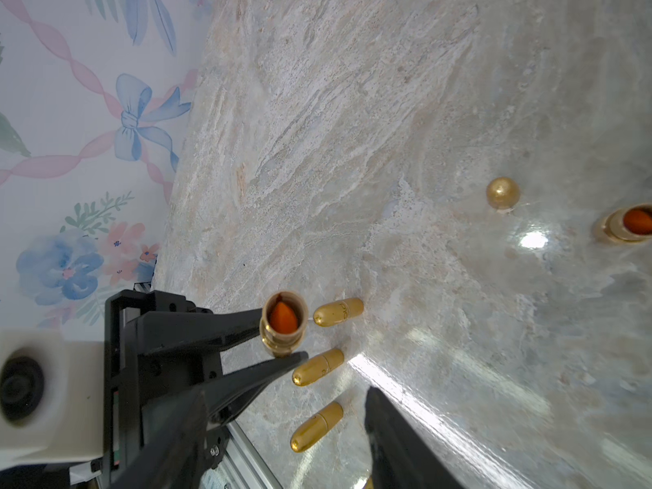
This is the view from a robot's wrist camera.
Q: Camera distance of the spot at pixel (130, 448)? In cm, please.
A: 11.4
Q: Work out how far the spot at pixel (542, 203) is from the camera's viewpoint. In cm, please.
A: 22.3
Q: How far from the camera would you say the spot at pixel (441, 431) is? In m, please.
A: 0.251
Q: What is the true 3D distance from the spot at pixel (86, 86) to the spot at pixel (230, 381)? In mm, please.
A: 547
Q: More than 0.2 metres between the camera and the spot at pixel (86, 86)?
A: Yep.
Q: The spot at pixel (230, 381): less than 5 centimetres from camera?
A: Nope.
